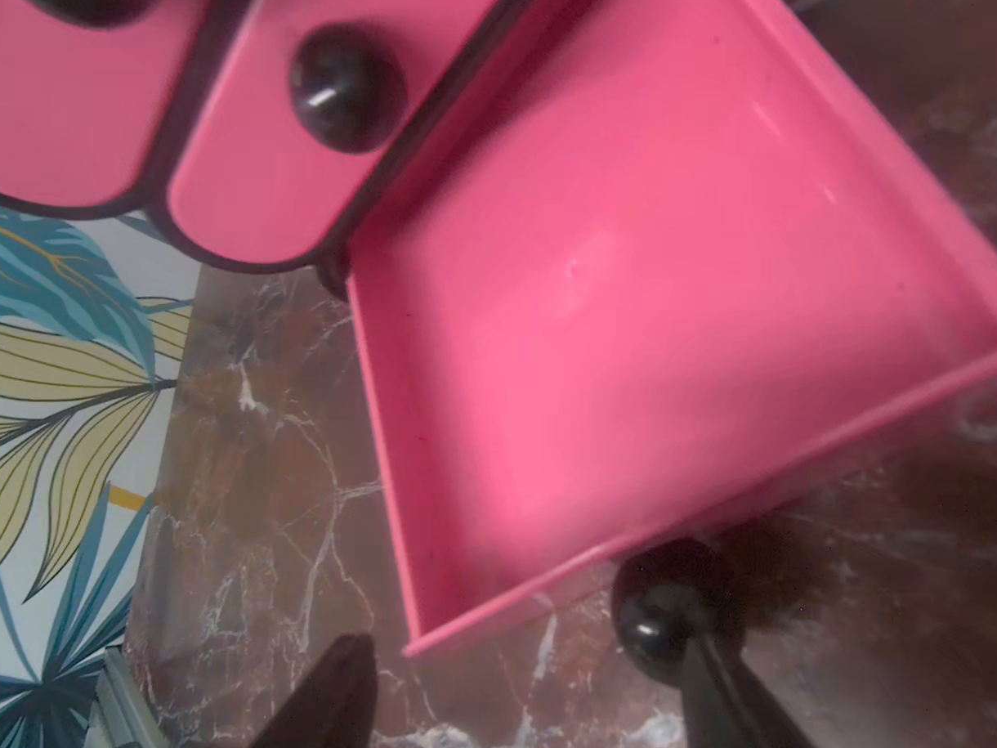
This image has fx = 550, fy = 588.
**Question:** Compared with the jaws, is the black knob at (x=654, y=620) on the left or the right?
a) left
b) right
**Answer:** b) right

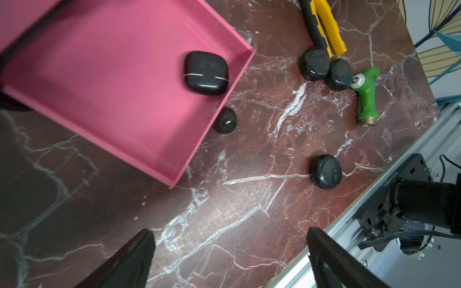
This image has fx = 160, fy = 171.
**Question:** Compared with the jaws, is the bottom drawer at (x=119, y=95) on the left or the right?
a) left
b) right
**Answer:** a) left

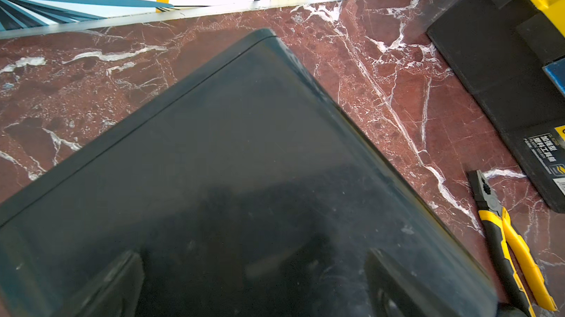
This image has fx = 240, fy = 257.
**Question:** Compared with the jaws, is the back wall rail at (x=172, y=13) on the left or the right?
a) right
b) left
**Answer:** b) left

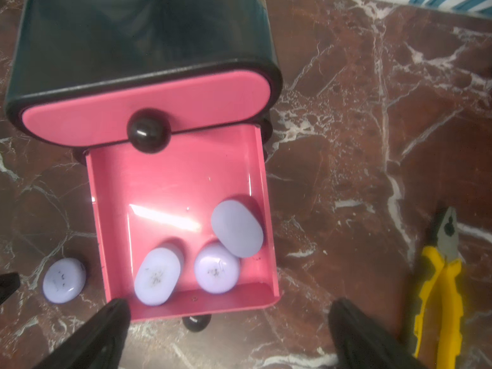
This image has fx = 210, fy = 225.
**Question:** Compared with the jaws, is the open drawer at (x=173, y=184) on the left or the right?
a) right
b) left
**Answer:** b) left

